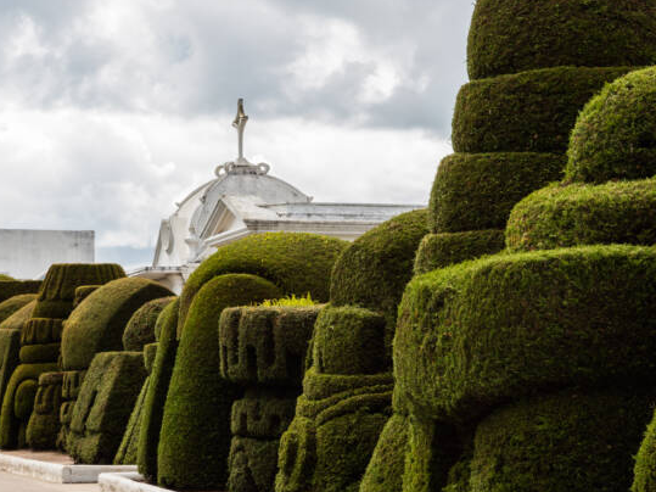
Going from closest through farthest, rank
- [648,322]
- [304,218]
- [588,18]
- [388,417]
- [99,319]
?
1. [648,322]
2. [588,18]
3. [388,417]
4. [99,319]
5. [304,218]

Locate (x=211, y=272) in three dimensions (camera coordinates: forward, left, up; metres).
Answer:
(17.19, 1.52, -0.34)

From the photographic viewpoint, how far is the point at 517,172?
1068 centimetres

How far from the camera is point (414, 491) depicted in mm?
9880

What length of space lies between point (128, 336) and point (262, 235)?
472 centimetres

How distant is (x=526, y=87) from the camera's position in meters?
10.8

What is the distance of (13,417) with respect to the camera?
2621 centimetres

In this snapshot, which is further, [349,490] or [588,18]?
[349,490]

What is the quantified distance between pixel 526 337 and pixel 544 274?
426 millimetres

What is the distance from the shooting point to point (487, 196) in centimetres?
1078

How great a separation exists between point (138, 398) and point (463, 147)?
10.8 m

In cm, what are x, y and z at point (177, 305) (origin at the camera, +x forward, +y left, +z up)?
(1750, 199, -78)

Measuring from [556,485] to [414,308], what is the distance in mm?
1752

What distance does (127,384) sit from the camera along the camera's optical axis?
21.1m

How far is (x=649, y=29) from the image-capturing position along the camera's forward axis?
11068 mm

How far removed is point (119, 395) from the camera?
21170mm

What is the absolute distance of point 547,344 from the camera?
27.5 feet

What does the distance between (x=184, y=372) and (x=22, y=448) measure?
11197 millimetres

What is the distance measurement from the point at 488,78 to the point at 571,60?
0.71 metres

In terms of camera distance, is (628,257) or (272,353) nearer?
(628,257)

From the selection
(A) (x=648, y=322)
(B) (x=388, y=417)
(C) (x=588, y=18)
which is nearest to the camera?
(A) (x=648, y=322)

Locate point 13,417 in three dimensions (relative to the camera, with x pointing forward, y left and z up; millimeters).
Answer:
(26215, 6171, -3366)

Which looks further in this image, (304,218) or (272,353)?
(304,218)
